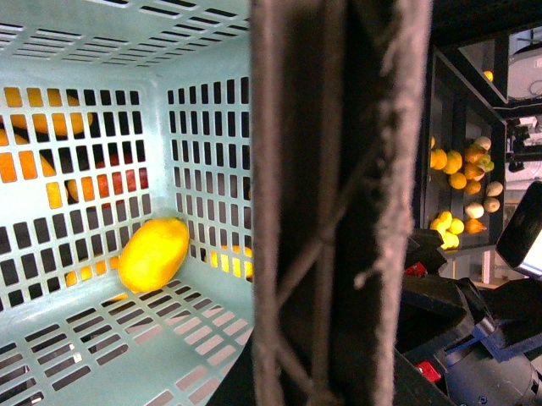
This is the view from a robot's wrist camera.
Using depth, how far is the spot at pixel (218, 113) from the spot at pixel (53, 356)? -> 23.0 cm
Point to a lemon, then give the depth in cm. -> (153, 255), 31.8 cm
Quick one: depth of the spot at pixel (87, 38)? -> 20.4 cm
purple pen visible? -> no
